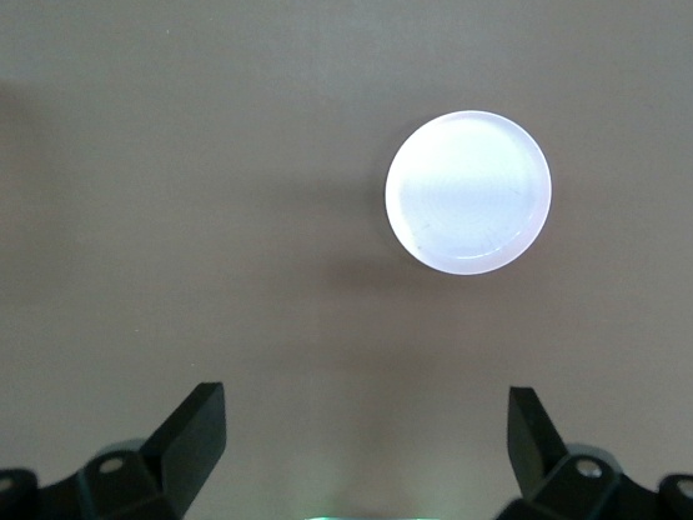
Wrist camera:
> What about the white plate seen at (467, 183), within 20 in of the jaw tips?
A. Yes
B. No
A
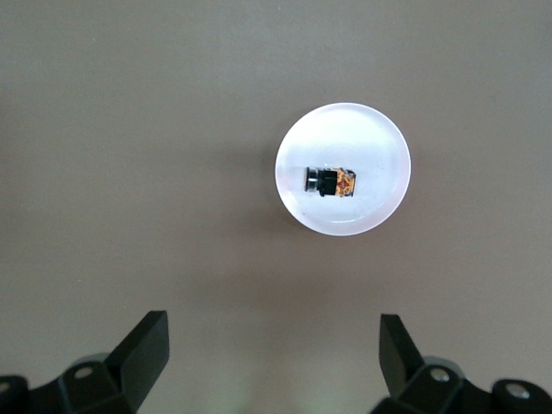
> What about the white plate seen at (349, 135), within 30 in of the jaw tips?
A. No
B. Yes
B
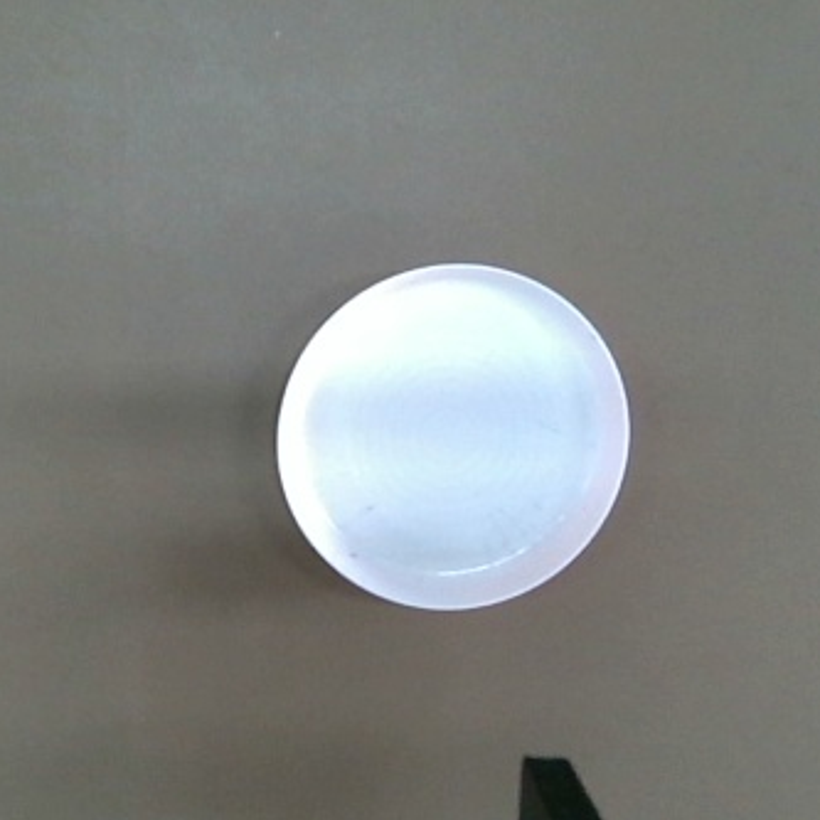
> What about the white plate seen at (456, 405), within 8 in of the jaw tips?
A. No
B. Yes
A
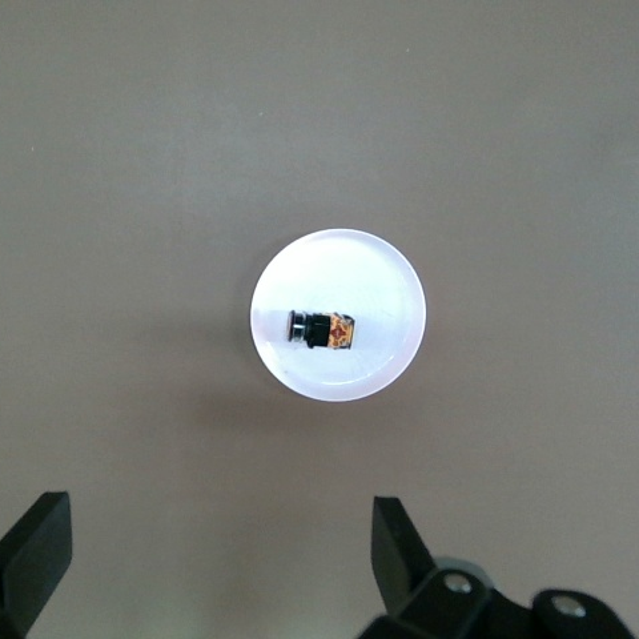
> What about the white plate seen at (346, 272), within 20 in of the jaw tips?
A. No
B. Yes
B
